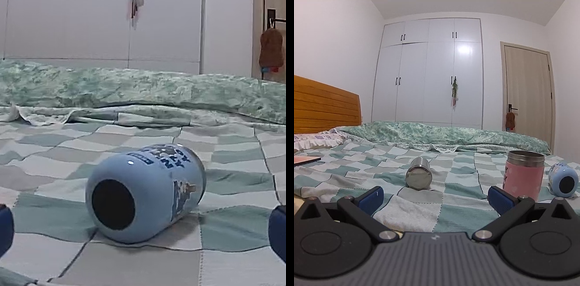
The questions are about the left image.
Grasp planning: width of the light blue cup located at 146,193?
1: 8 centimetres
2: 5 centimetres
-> 1
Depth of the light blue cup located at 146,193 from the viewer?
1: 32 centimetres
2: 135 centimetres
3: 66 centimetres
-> 1
